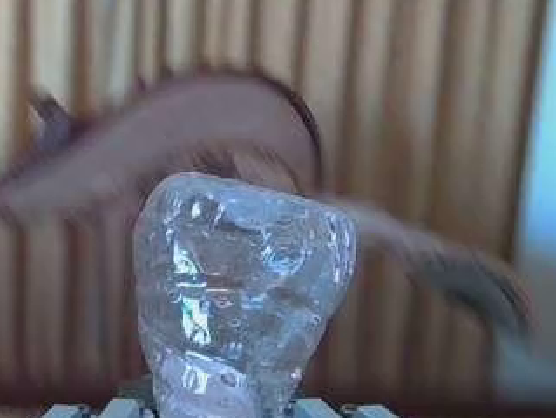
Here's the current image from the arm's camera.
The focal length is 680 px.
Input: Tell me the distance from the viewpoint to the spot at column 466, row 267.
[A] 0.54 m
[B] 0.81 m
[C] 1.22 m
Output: C
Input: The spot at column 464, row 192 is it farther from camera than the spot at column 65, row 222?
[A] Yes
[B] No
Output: A
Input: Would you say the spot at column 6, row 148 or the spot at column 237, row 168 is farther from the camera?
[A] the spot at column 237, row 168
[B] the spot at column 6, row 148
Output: B
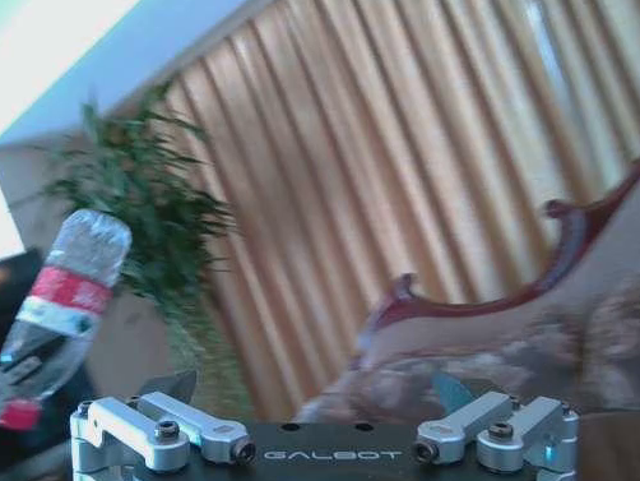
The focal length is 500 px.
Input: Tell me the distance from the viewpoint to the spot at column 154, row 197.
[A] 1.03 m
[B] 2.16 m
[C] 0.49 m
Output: B
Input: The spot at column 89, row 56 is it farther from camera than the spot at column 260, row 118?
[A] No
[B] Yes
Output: A
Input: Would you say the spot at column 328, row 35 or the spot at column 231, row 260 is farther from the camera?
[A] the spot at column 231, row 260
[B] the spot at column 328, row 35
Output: A
